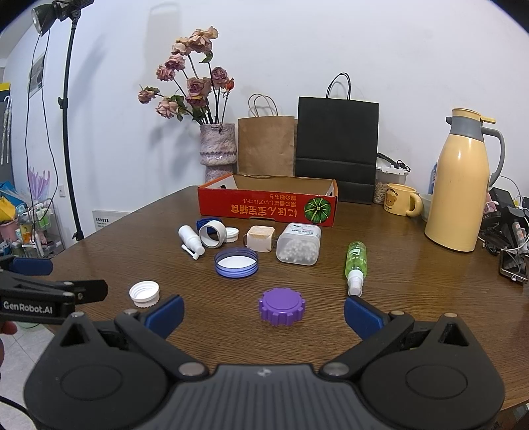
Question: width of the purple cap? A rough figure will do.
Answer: 53 mm

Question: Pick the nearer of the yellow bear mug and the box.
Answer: The box

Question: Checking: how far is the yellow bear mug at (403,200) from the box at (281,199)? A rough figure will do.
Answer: 369 mm

